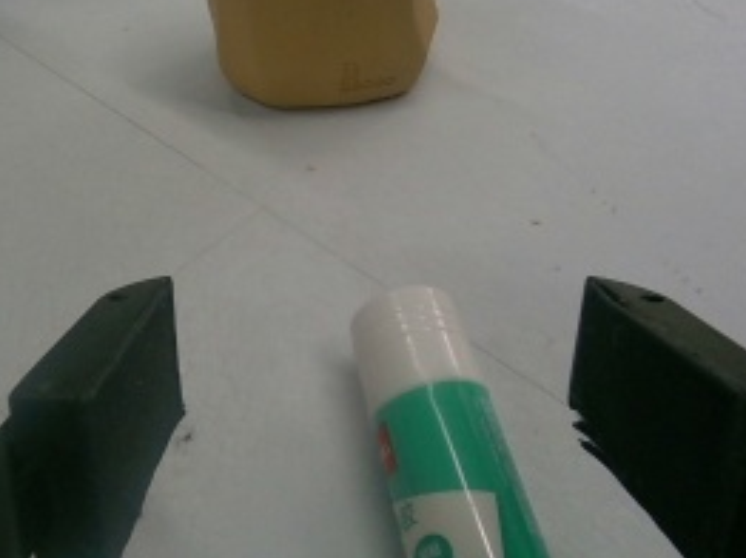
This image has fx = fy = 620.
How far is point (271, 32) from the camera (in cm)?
20.2
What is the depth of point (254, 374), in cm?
15.7
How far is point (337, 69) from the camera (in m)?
0.21
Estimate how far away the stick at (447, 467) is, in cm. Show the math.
True size: about 2.4 cm
Endpoints: (387, 486), (507, 450)
Size in the image = sqrt((507 - 387)^2 + (486 - 450)^2) = 125 px
Distance = focal length * true size / size in the image = 620 * 2.4 / 125 = 11.9 cm
